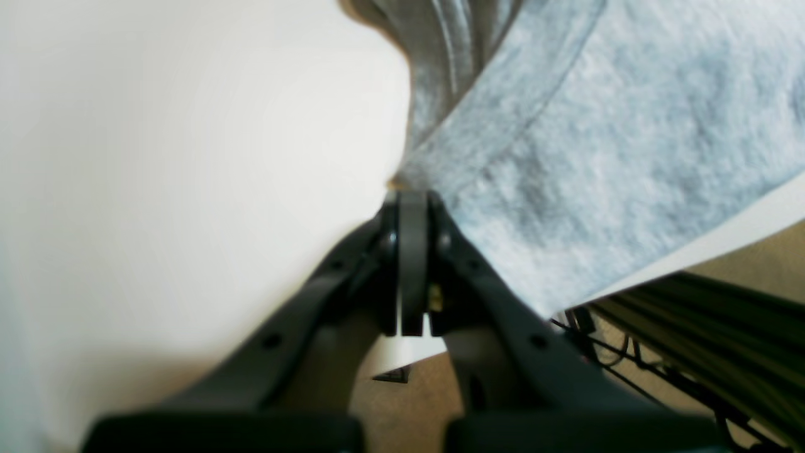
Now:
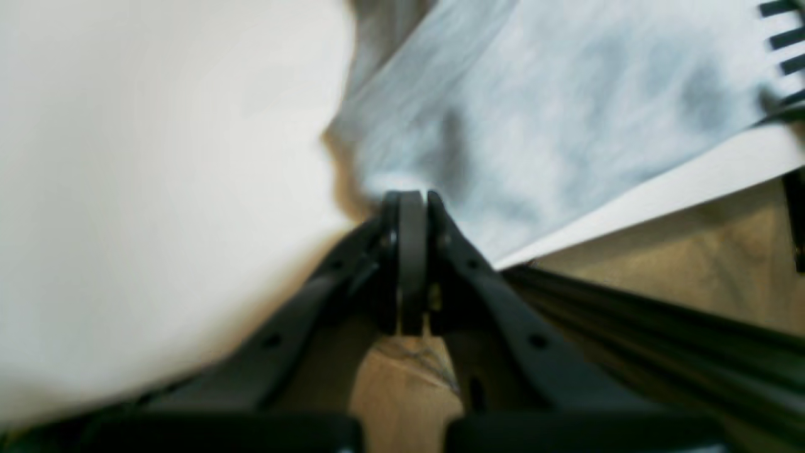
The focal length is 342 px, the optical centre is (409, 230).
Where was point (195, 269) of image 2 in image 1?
hidden
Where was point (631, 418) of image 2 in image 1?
on the gripper
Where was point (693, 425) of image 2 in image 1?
on the gripper
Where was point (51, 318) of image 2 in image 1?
[184, 360]
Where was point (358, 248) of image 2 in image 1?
on the gripper
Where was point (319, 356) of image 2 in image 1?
on the gripper
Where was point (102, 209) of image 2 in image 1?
[215, 266]
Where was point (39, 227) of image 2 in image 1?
[168, 284]
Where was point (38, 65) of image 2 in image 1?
[153, 144]
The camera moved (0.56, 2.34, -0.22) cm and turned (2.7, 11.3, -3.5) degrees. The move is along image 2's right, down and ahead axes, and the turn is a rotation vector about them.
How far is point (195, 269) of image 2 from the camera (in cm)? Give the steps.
Match in image 1: hidden, so can't triangulate
Depth ~ 13.1 cm
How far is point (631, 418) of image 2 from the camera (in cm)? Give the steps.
Match in image 1: it moves with the camera, so can't triangulate
Depth ~ 4.1 cm
